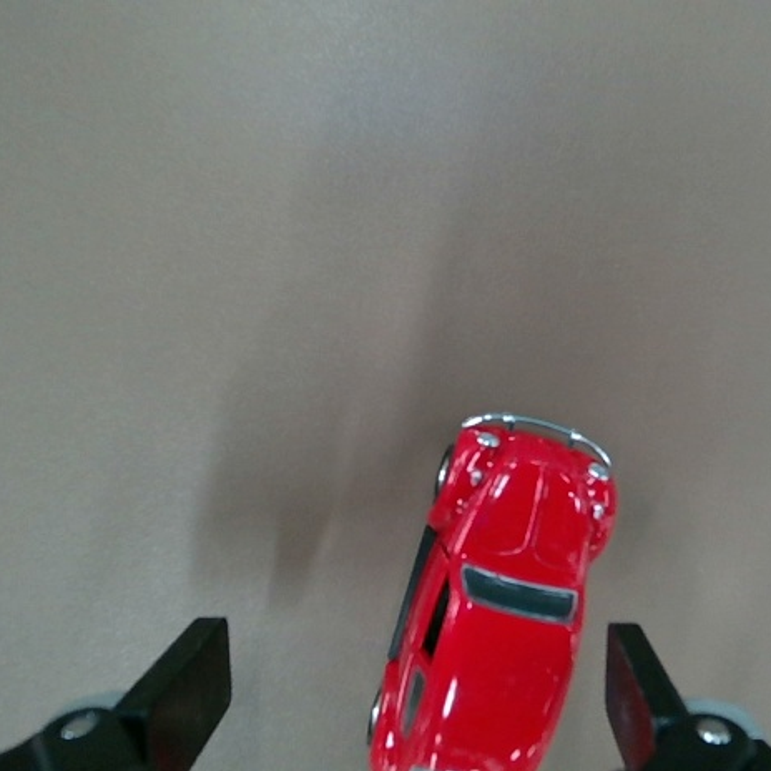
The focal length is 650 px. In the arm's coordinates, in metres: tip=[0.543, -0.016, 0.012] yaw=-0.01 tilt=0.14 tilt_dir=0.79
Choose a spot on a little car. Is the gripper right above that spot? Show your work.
Little car: at (486, 640)
Where the gripper would land: (423, 635)
Error right in the picture ≈ 0.013 m
Error up in the picture ≈ 0.007 m
Picture right, in the arm's axes = (cos(yaw), sin(yaw)) = (cos(-0.01), sin(-0.01)) = (1.000, -0.010)
Picture up, in the arm's axes = (-sin(yaw), cos(yaw)) = (0.010, 1.000)
Move = error right × picture right + error up × picture up = 0.013 × (1.000, -0.010) + 0.007 × (0.010, 1.000) = (0.013, 0.007) m
Goal = tip + move = (0.543, -0.016) + (0.013, 0.007) = (0.556, -0.009) m
Distance to move = √(0.013² + 0.007²) = 0.015 m
Lined up (within 0.02 m)? 0.015 < 0.02, so yes
